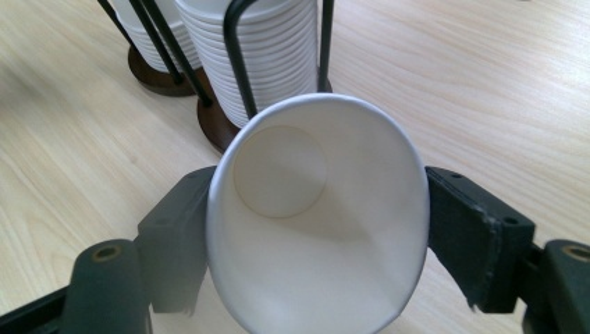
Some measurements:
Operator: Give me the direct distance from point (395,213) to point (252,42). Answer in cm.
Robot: Straight-line distance, point (395,213) to point (252,42): 10.6 cm.
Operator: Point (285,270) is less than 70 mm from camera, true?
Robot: no
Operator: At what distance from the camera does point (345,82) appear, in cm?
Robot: In this image, the depth of point (345,82) is roughly 25.3 cm.
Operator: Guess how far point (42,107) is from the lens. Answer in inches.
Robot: The estimated depth of point (42,107) from the camera is 10.4 in.
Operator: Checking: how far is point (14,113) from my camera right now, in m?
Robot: The camera sees point (14,113) at a depth of 0.264 m.
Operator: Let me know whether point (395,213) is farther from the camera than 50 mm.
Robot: yes
